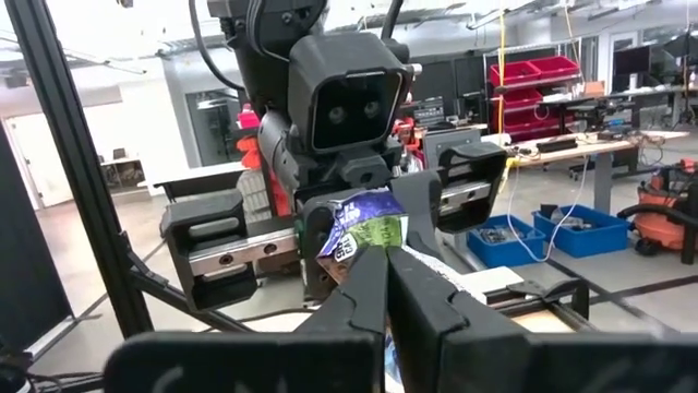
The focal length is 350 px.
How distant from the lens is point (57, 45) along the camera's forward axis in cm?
46.9

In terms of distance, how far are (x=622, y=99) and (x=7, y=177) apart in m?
5.122

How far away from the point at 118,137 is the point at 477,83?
487.9 cm

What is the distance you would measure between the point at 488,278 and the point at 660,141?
227.5 centimetres

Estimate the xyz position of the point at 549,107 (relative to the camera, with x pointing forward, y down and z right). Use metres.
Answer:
(4.286, -1.114, 2.423)

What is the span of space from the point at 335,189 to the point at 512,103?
4.940 metres

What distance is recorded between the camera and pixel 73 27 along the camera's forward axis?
4178mm

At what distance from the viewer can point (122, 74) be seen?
15.017 ft

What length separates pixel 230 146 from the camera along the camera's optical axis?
193.88 inches

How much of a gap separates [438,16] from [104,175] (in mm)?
5214

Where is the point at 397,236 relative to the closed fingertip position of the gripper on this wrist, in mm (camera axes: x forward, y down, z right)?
(32, -3, 8)

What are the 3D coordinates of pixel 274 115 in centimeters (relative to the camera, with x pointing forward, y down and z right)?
(23.9, -5.7, -5.2)

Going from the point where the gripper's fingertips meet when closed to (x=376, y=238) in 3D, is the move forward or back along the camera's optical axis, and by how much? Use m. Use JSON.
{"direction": "forward", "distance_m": 0.030}

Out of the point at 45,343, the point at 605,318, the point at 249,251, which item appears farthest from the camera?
the point at 45,343

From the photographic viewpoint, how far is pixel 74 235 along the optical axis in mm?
3977

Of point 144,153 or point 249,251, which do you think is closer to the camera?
point 249,251

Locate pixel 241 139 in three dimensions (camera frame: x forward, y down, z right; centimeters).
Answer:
(260.2, -43.8, -81.0)

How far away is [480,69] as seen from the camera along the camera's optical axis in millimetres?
4711

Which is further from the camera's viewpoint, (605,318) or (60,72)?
(605,318)

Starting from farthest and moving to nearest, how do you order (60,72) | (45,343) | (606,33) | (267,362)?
(606,33)
(45,343)
(60,72)
(267,362)

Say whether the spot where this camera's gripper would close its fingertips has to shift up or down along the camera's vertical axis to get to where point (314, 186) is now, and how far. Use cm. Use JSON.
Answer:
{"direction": "up", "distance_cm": 2.5}

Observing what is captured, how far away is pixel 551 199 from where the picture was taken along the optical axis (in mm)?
3377

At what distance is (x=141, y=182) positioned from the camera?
4831 mm

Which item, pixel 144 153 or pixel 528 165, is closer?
pixel 528 165

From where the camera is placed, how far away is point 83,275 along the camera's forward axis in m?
3.316

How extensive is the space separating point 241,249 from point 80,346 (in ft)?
9.679

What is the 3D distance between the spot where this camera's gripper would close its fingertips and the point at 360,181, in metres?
0.071
